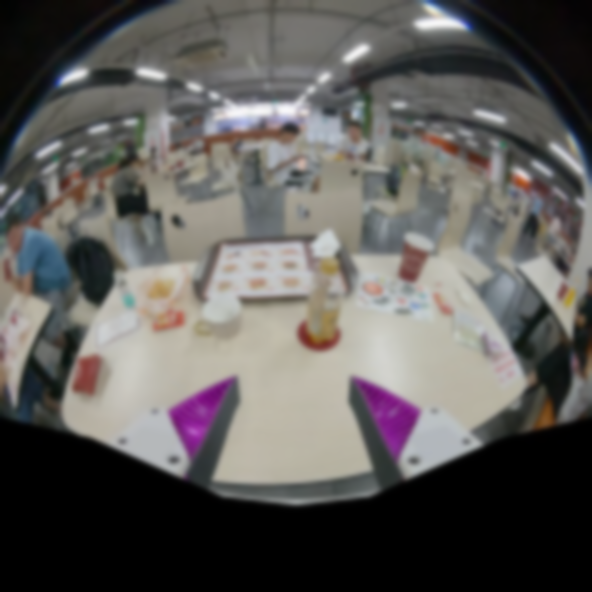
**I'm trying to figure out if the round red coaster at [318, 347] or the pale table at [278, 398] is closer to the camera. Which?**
pale table

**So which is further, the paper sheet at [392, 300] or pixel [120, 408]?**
paper sheet at [392, 300]

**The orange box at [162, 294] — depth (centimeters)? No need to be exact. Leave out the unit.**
50

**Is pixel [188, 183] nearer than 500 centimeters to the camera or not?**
yes

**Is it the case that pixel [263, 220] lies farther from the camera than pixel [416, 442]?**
yes

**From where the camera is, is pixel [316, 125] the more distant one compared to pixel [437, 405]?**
yes

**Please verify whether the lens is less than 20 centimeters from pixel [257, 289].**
no

